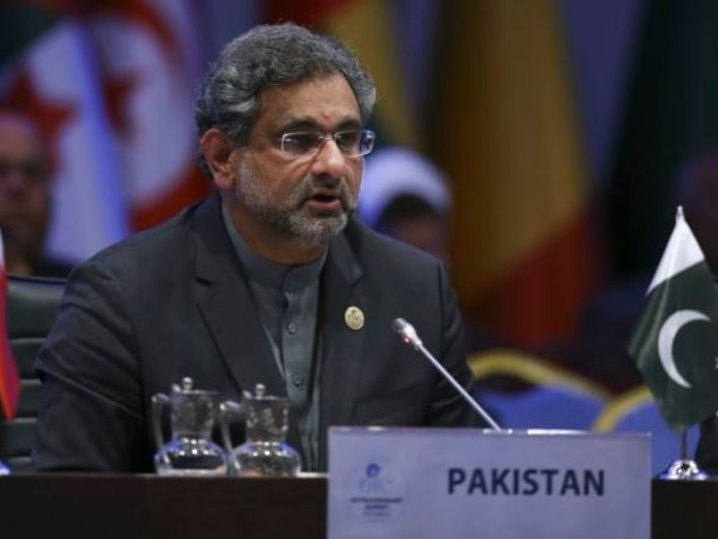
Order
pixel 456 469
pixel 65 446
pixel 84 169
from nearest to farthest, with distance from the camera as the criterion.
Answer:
pixel 456 469
pixel 65 446
pixel 84 169

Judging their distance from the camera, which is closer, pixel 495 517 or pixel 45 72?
pixel 495 517

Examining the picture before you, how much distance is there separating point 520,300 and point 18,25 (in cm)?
248

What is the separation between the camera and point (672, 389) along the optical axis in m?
6.48

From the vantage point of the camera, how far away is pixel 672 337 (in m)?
6.54

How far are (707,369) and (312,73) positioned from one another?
3.22 feet

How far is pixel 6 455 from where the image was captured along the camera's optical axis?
7.65 m

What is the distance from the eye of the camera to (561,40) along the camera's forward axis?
13.4m

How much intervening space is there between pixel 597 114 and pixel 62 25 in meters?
2.83

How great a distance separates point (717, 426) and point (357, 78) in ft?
3.53

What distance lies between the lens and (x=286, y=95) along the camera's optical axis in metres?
6.89

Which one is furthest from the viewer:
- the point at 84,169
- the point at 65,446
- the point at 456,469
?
the point at 84,169

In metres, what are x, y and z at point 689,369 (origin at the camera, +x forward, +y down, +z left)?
(6.46, 0.17, -0.58)

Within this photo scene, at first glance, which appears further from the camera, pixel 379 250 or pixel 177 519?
pixel 379 250

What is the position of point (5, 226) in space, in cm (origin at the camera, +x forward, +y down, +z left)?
(1109, -13, 106)

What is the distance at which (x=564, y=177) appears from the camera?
13.5 meters

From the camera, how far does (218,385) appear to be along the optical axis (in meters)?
6.76

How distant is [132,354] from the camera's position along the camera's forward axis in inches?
265

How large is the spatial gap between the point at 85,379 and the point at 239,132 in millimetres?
668

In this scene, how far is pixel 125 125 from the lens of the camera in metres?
12.4

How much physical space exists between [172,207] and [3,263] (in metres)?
5.67

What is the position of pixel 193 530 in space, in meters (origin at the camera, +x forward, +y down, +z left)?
(5.11, 0.36, 0.23)

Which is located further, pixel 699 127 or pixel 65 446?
pixel 699 127
